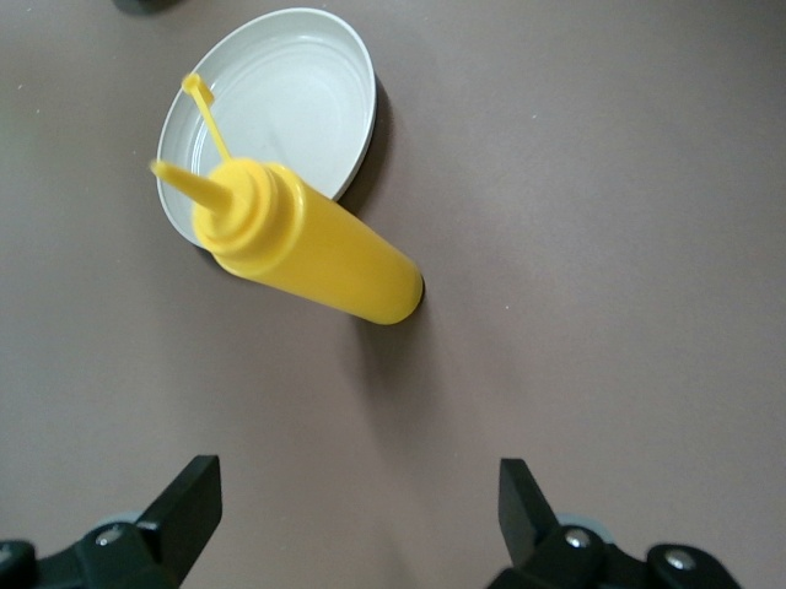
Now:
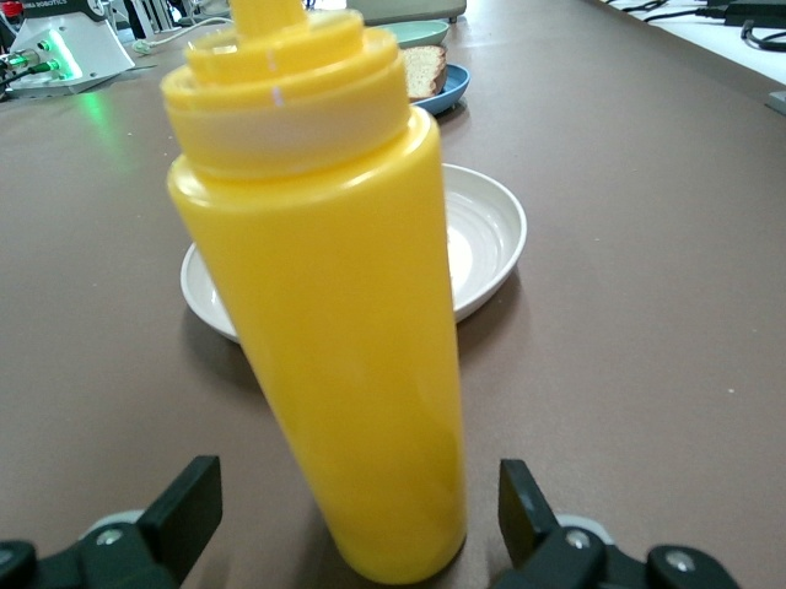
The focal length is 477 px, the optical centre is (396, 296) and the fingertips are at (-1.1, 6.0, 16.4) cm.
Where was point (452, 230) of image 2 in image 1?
[320, 70]
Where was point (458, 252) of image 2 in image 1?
[335, 92]
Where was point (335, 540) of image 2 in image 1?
[367, 319]
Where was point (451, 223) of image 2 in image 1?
[315, 64]
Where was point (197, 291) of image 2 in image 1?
[178, 218]
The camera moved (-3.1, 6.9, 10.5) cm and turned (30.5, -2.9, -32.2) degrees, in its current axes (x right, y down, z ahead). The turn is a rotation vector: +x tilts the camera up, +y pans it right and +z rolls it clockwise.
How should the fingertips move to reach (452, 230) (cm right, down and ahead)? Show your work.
Match in image 1: (320, 70)
Lens distortion: small
Without the rotation = (320, 70) rotated by (-30.5, 2.9, 32.2) degrees = (402, 329)
Disparity in y = 329 - 230 = 99 px
Pixels from centre = 329 - 296 = 33 px
Depth = (focal length * move down - pixels from centre * move ahead) / disparity = (477 * 6.9 - 33 * 10.5) / 99 = (3291.3 - 346.5) / 99 = 2944.8 / 99 = 29.7 cm
Right of the camera = (x - centre x) * depth / focal length = (452 - 396) * 29.7 / 477 = 3.5 cm
Down from the camera = (y - centre y) * depth / focal length = (230 - 296) * 29.7 / 477 = -4.1 cm
Offset = (right, down, depth) - fingertips = (3.5, -4.1, 29.7) - (-1.1, 6.0, 16.4) = (4.6, -10.1, 13.3) cm
Between the fingers? no
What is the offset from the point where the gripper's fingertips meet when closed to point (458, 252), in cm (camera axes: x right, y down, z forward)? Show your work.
Match in image 1: (335, 92)
Lens distortion: small
Without the rotation = (335, 92) rotated by (-30.5, 2.9, 32.2) degrees = (404, 351)
Disparity in y = 351 - 252 = 99 px
Pixels from centre = 351 - 296 = 55 px
Depth = (focal length * move down - pixels from centre * move ahead) / disparity = (477 * 6.9 - 55 * 10.5) / 99 = (3291.3 - 577.5) / 99 = 2713.8 / 99 = 27.4 cm
Right of the camera = (x - centre x) * depth / focal length = (458 - 396) * 27.4 / 477 = 3.6 cm
Down from the camera = (y - centre y) * depth / focal length = (252 - 296) * 27.4 / 477 = -2.5 cm
Offset = (right, down, depth) - fingertips = (3.6, -2.5, 27.4) - (-1.1, 6.0, 16.4) = (4.7, -8.5, 11.0) cm
Between the fingers? no
